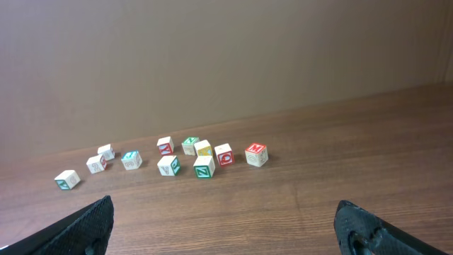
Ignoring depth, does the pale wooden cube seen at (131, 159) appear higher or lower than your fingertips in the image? Higher.
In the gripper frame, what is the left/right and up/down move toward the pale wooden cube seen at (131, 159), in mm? Left by 202 millimeters / down by 198 millimeters.
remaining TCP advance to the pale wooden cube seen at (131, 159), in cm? Around 34.5 centimeters.
